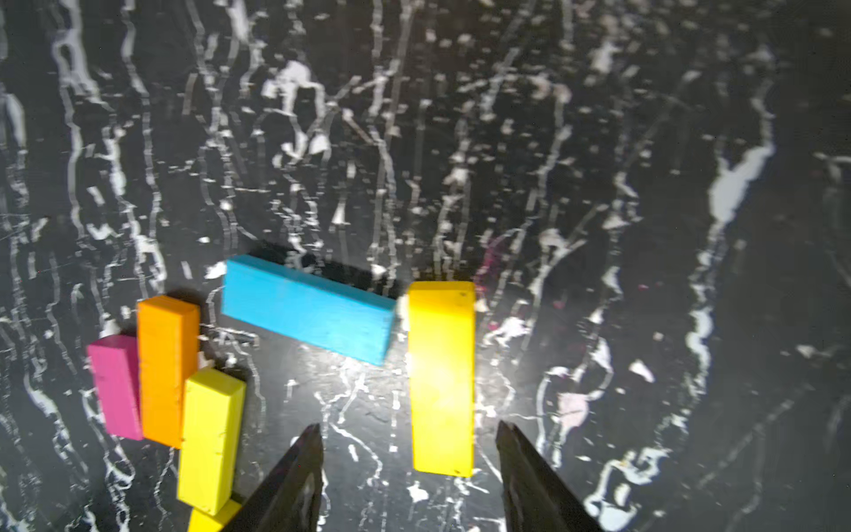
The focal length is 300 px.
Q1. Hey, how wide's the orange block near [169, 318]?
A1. Around 3.2 cm

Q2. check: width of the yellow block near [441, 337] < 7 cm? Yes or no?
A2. Yes

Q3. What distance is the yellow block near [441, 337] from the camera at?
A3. Around 13.4 cm

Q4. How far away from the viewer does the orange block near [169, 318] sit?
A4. Around 16.6 cm

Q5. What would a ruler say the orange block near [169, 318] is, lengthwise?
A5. Around 9.0 cm

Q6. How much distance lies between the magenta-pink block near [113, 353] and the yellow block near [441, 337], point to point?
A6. Around 20.1 cm

